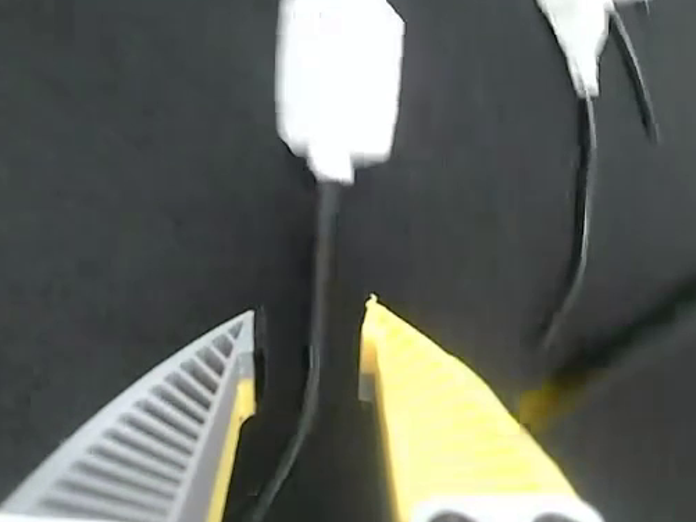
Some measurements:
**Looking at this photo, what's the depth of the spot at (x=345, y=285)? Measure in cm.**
About 19.7 cm.

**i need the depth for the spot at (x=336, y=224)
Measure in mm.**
About 198 mm.

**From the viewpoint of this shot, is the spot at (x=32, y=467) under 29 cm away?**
Yes.

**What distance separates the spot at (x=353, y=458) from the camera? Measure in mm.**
About 193 mm.

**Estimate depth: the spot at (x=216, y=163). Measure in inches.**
About 6.9 in.

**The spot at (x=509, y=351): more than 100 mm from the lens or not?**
Yes.

